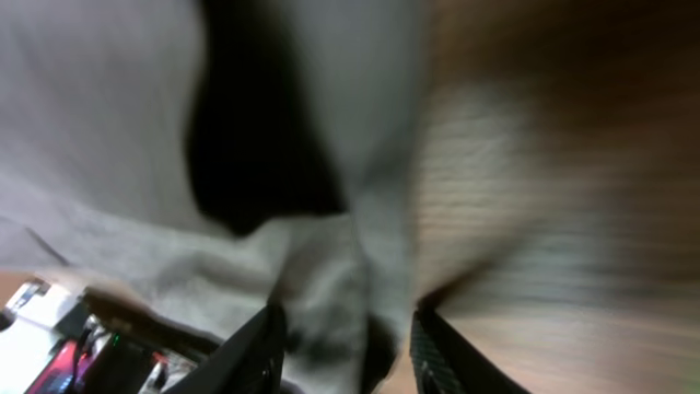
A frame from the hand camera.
> Check whether the distance from the camera to the spot at pixel <316, 285> is below 41 mm.
No
> How far are the spot at pixel <96, 367> and the spot at pixel <164, 339> from each other?
~84 mm
> Estimate depth: the spot at pixel <413, 276>.
~83 mm
> What is the depth separation between the spot at pixel <455, 349> and the spot at pixel <164, 339>, the farther of the two?
~307 mm
> From the camera, how far is the spot at pixel <96, 367>?
~380 mm
> The spot at pixel <421, 300> to the spot at pixel <413, 276>, how far?
~13 mm
> How far away does the spot at pixel <623, 363> sit from the point where this was shot?
~79 mm
> How far is the spot at pixel <421, 300> from me, looking through this camera?
~92 mm
